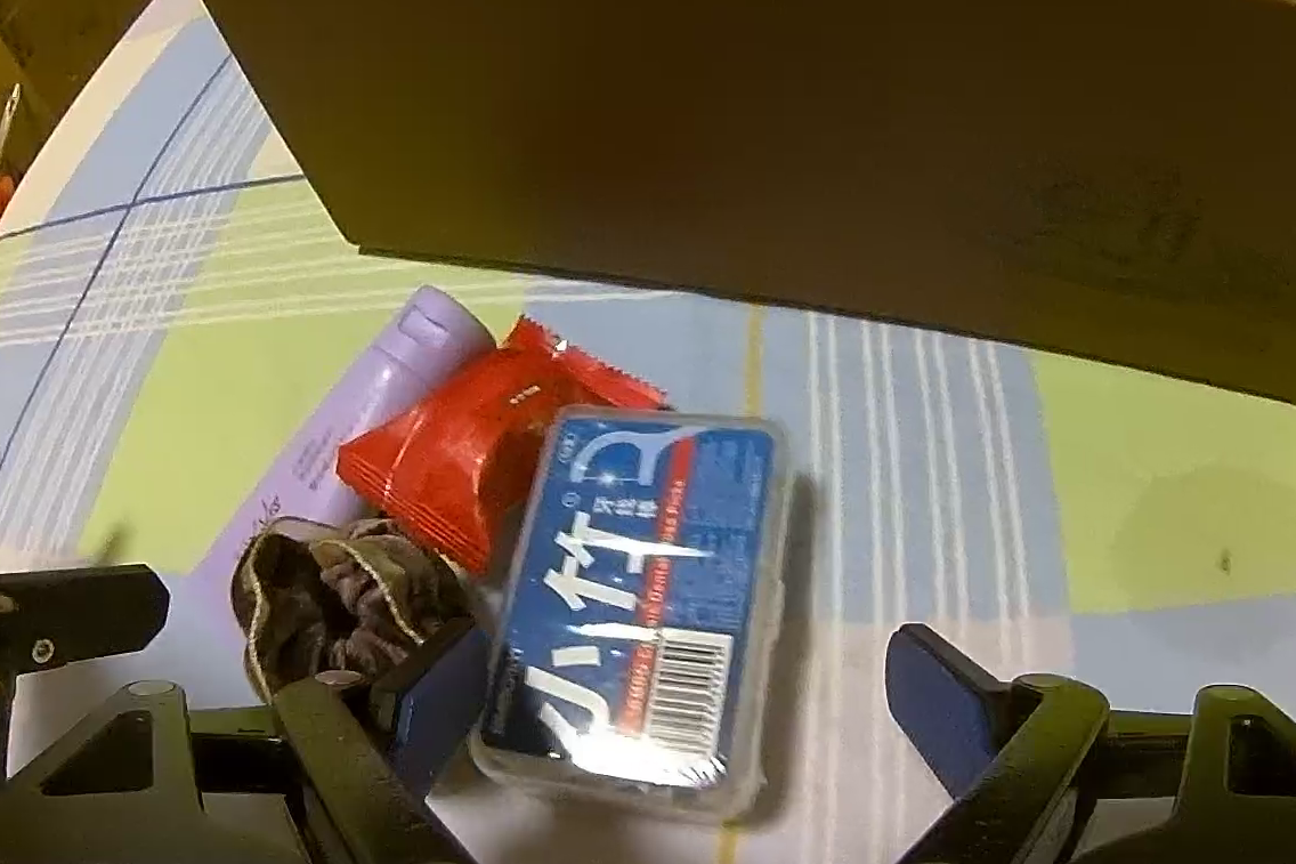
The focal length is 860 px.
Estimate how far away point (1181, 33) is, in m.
0.122
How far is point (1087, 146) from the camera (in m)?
0.153
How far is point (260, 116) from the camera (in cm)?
33.8
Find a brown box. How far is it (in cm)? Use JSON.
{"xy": [1268, 171], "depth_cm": 13.9}
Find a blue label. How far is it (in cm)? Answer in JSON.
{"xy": [621, 661], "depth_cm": 15.7}
